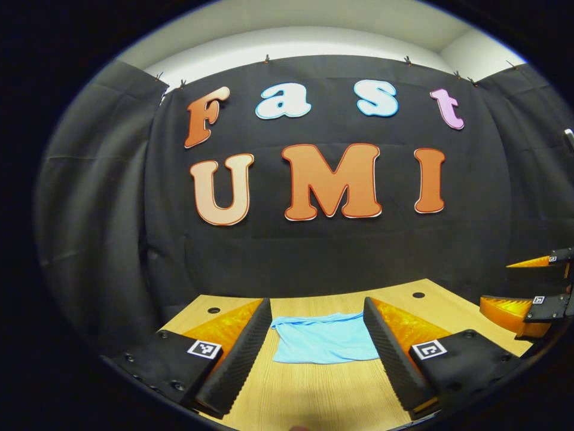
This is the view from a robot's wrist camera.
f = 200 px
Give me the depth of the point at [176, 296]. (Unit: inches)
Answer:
Its depth is about 32.7 inches.
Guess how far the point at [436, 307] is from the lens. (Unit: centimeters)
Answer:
Around 45.2 centimeters.
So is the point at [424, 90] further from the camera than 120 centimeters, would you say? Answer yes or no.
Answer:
no
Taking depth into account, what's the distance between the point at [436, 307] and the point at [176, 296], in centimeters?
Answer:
About 120.3 centimeters, straight-line.
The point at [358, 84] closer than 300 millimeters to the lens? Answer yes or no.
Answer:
no
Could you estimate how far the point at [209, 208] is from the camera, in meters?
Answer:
The camera is 0.765 meters from the point at [209, 208].
